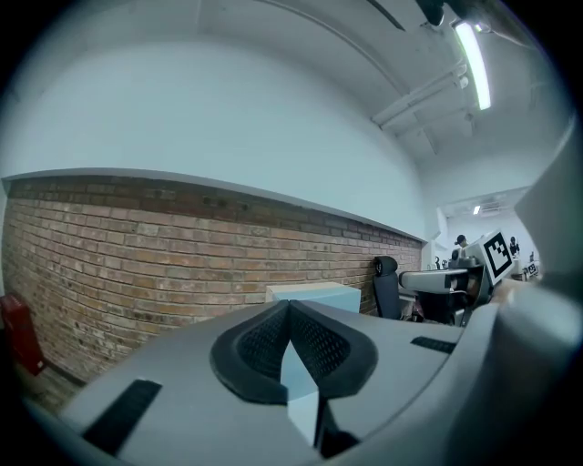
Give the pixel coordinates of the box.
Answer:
[314,294]

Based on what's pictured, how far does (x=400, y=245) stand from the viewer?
1.448 m

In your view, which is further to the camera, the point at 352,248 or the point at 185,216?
the point at 352,248

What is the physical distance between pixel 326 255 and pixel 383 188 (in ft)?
2.876

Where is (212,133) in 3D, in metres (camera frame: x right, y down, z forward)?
(-0.331, -0.445, 0.491)

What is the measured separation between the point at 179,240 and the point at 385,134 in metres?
2.434

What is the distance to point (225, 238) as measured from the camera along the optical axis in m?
0.620

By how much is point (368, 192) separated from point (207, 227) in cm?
110.1

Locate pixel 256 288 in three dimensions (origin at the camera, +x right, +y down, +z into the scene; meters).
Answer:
(-0.155, 0.284, 0.658)

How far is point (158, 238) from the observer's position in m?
0.483

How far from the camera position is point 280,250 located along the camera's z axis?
2.417ft

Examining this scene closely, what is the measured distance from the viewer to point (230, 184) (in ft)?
1.763

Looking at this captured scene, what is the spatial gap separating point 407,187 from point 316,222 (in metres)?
1.670

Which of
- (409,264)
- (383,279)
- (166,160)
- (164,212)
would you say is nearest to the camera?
(166,160)

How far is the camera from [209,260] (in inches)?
22.70

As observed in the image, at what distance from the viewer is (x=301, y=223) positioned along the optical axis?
2.675 feet

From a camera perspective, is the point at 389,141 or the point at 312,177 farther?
the point at 389,141

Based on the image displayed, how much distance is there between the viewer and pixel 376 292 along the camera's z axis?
34.45 inches
